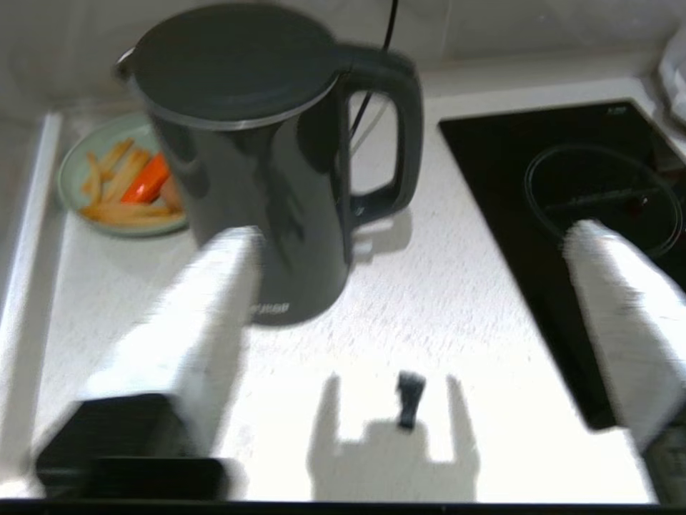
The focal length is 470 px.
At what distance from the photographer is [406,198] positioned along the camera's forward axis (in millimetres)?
389

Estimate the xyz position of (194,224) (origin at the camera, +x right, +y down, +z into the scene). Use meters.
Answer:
(-0.111, -0.025, 0.358)

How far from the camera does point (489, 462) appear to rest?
1.242 ft

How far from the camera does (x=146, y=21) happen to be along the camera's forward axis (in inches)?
20.89

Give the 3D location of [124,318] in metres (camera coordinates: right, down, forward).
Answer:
(-0.208, 0.059, 0.459)

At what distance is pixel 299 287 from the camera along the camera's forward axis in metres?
0.407

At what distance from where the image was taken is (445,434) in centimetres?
39.1

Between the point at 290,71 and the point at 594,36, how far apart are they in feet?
1.886

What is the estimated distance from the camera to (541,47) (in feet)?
2.121

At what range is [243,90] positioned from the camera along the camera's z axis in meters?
0.274

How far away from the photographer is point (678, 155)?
59.5cm

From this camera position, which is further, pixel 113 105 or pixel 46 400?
pixel 113 105

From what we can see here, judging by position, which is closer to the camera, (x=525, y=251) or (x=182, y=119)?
(x=182, y=119)

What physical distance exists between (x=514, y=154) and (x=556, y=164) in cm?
5.4

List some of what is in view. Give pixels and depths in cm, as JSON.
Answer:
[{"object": "kettle", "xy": [251, 164], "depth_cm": 29.2}]

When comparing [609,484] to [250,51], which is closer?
[250,51]

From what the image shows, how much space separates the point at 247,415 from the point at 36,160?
0.369 m

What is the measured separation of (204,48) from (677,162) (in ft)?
1.985
